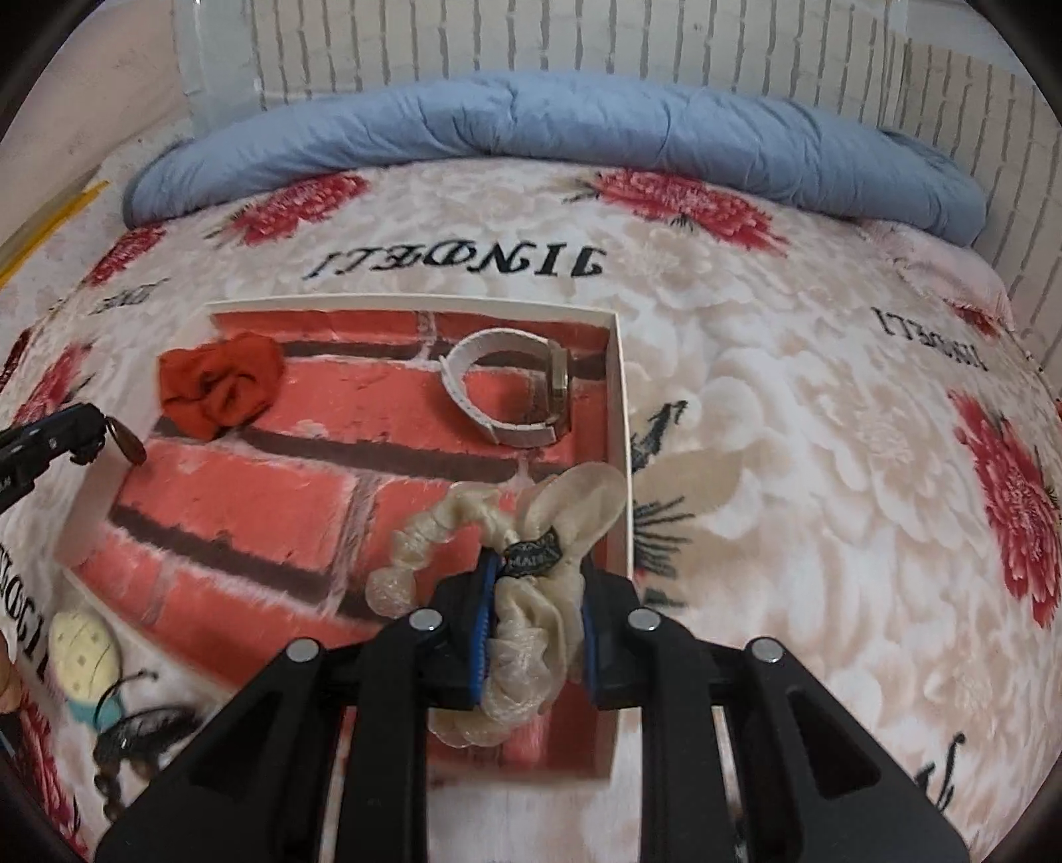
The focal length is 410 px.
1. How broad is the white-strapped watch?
6.4 cm
